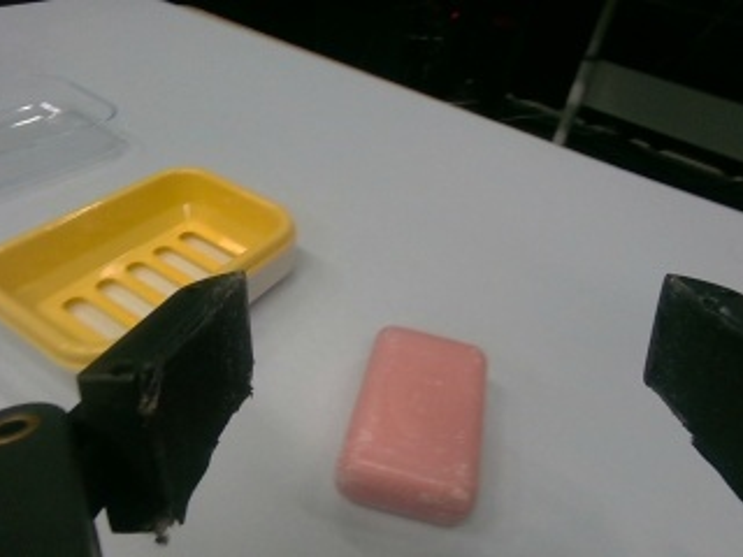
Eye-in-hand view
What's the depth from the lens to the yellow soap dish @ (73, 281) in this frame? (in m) 0.245
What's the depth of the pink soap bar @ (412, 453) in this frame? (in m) 0.184
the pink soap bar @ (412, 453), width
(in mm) 50
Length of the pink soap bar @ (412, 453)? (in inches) 2.9
